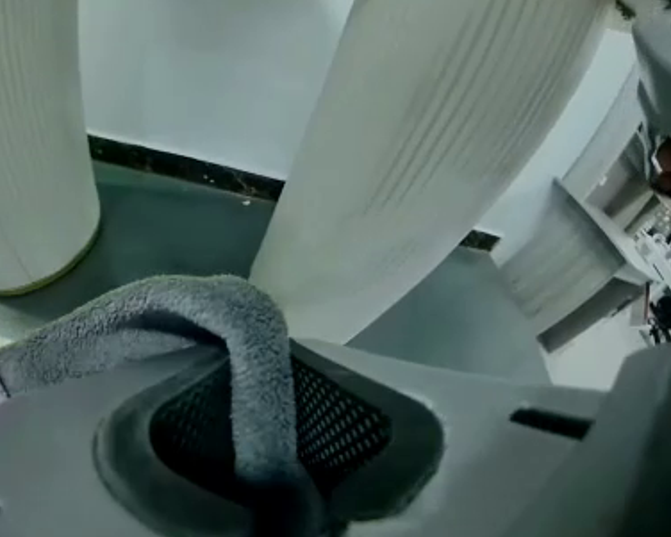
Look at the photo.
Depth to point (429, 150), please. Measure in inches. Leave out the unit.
10.0
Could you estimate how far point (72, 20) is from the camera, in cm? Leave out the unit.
15.6
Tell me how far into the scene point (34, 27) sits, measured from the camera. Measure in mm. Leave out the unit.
103
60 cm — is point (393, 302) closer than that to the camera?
yes
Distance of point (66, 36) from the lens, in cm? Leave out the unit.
16.1
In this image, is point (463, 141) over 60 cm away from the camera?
no
